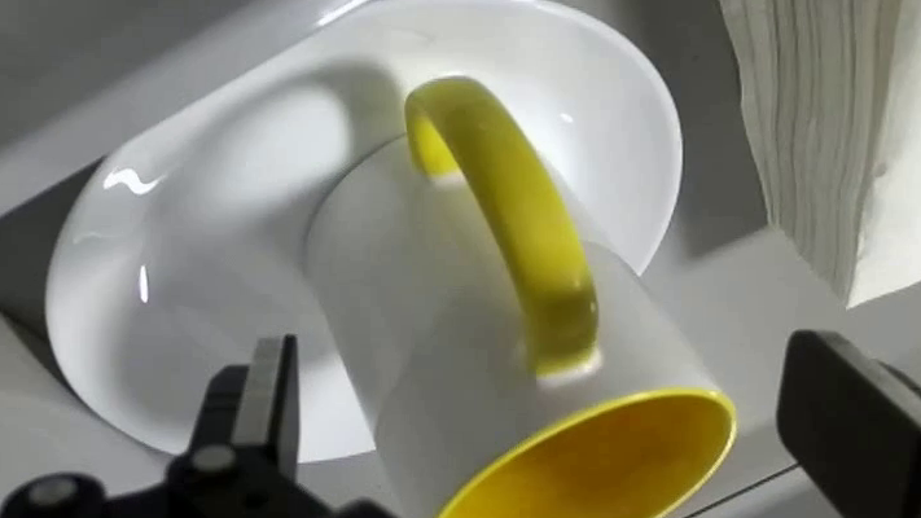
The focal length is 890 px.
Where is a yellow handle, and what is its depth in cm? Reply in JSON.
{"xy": [465, 134], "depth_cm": 18.5}
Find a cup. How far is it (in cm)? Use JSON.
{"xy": [545, 405], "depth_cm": 18.4}
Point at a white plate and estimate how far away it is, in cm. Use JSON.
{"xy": [178, 282], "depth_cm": 25.2}
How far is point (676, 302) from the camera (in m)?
0.358
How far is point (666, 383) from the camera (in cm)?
18.7
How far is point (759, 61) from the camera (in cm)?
25.8
